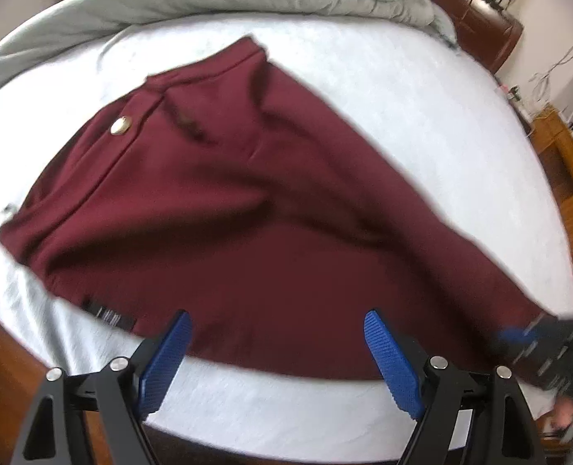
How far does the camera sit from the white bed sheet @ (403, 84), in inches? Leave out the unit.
20.3
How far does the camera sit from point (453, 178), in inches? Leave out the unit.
15.8
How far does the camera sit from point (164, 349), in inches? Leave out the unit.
3.1
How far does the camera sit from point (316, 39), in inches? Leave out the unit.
19.5
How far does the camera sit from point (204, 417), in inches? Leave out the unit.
6.6
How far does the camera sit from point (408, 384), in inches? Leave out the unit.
2.6
